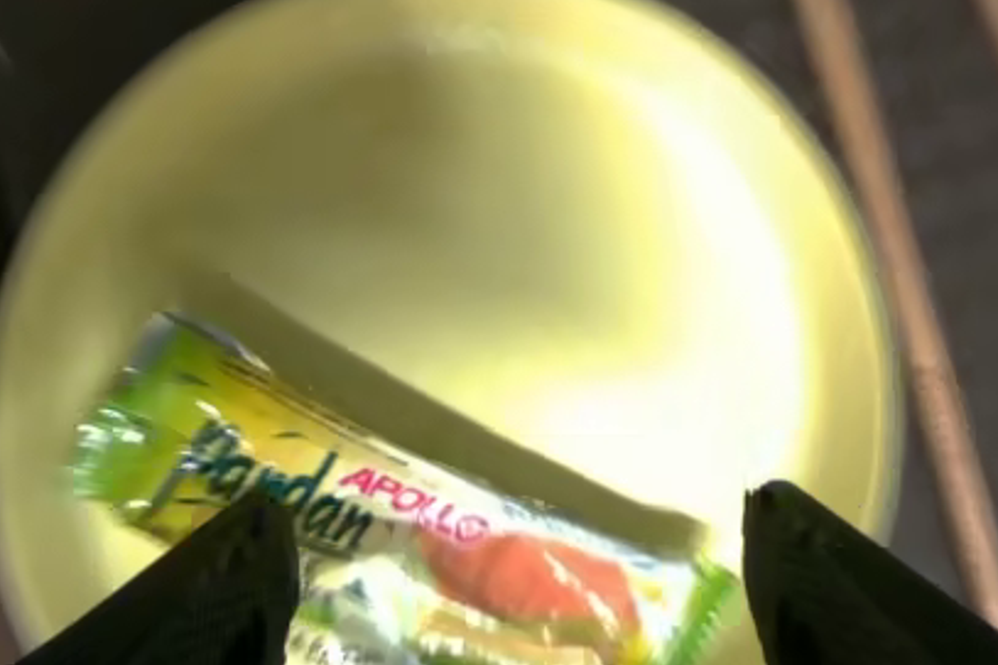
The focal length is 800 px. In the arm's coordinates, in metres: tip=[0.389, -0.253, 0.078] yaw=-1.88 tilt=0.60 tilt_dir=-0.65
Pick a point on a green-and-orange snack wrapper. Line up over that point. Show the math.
Green-and-orange snack wrapper: at (383, 514)
Where the gripper would land: (422, 438)
Offset right in the picture ≈ -0.008 m
Offset up in the picture ≈ -0.014 m
Picture right, in the arm's axes = (cos(yaw), sin(yaw)) = (cos(-1.88), sin(-1.88)) = (-0.304, -0.953)
Picture up, in the arm's axes = (-sin(yaw), cos(yaw)) = (0.953, -0.304)
Move = offset right * picture right + offset up * picture up = -0.008 * (-0.304, -0.953) + (-0.014) * (0.953, -0.304) = (-0.011, 0.012) m
New position = tip + move = (0.389, -0.253) + (-0.011, 0.012) = (0.378, -0.241) m
Distance to move = sqrt((-0.011)^2 + 0.012^2) = 0.016 m
Lined up before moving (within 0.02 m)? 0.016 < 0.02, so yes
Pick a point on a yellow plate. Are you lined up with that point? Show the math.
Yellow plate: at (457, 219)
Where the gripper would land: (422, 438)
Offset right in the picture ≈ 0.007 m
Offset up in the picture ≈ 0.048 m
Picture right, in the arm's axes = (cos(yaw), sin(yaw)) = (cos(-1.88), sin(-1.88)) = (-0.304, -0.953)
Picture up, in the arm's axes = (-sin(yaw), cos(yaw)) = (0.953, -0.304)
Move = offset right * picture right + offset up * picture up = 0.007 * (-0.304, -0.953) + 0.048 * (0.953, -0.304) = (0.044, -0.021) m
New position = tip + move = (0.389, -0.253) + (0.044, -0.021) = (0.433, -0.274) m
Distance to move = sqrt(0.044^2 + (-0.021)^2) = 0.049 m
Lined up (within 0.02 m)? 0.049 >= 0.02, so no
